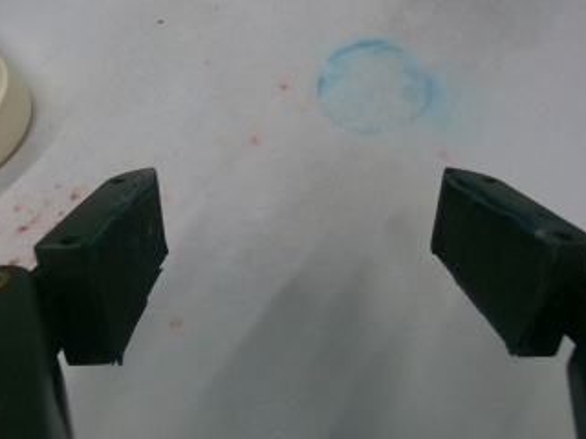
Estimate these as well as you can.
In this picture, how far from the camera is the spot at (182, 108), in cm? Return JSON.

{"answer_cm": 17.2}

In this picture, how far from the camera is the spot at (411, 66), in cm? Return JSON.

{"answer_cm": 16.3}

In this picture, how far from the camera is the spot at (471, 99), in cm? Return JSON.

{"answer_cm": 15.2}

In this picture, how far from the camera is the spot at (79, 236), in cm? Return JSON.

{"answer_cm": 7.3}

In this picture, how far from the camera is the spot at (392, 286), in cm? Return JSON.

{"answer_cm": 12.7}

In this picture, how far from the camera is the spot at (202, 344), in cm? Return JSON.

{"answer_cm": 12.7}

